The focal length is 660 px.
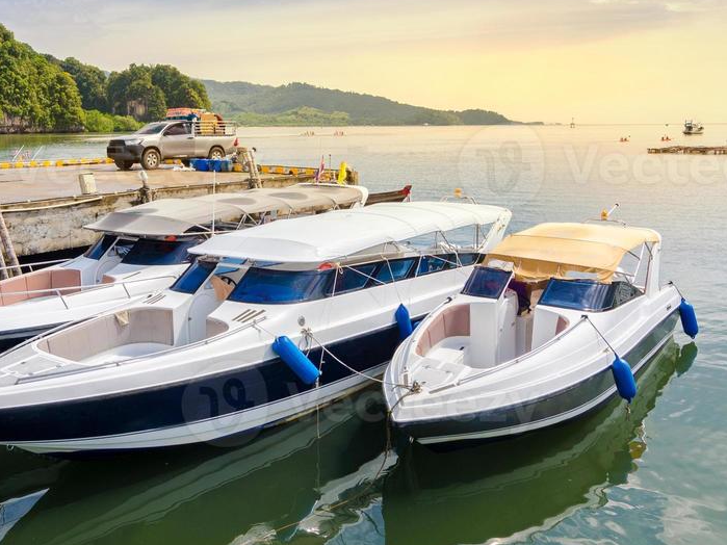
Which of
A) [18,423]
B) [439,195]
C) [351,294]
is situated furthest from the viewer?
[439,195]

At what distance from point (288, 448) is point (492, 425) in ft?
9.47

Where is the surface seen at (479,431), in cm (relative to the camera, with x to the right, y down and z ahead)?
(135, 186, 840)

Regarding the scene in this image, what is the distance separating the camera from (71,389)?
7.44m

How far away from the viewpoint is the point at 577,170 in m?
59.1

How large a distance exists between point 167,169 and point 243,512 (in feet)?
62.3

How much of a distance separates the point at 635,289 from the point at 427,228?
138 inches

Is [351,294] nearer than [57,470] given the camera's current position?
No

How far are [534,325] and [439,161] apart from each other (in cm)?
6125

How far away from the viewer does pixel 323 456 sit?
9.38m

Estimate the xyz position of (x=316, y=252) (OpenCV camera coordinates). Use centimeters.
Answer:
(-74, -33, 991)

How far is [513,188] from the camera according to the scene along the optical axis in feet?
142

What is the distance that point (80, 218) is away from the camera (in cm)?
1539

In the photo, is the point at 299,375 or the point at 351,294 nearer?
the point at 299,375

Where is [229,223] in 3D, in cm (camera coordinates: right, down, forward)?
(-282, -105, 1348)

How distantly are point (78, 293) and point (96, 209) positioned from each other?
5765 millimetres

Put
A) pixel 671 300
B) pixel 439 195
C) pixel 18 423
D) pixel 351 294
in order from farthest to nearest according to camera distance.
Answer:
pixel 439 195
pixel 671 300
pixel 351 294
pixel 18 423

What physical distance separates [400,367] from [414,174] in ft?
152

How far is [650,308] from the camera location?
457 inches

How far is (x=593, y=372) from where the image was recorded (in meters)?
9.34

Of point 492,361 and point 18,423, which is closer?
point 18,423

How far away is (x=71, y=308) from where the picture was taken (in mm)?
10227

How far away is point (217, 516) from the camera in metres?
7.95
